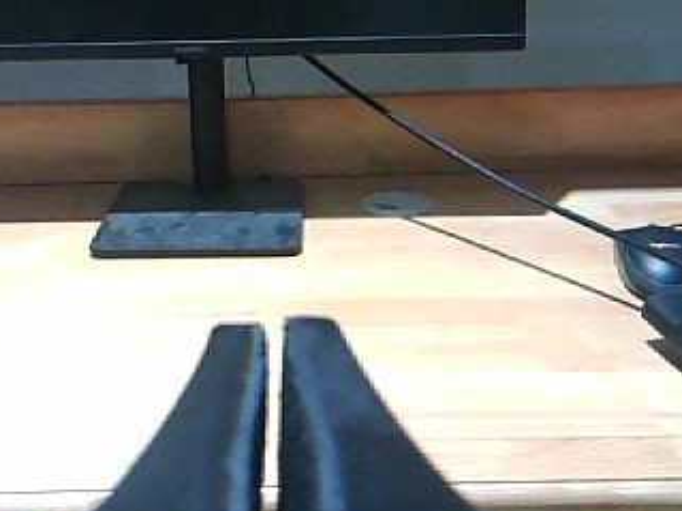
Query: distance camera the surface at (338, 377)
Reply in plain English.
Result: Approximately 4.0 inches.
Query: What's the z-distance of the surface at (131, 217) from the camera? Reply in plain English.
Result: 35.8 inches from the camera.
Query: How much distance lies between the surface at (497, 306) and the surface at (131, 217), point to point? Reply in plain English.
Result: It's about 13.0 inches.
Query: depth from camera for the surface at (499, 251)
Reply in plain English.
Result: About 34.6 inches.
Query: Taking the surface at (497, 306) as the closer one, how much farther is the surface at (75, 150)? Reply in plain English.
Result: Around 8.8 inches deeper.
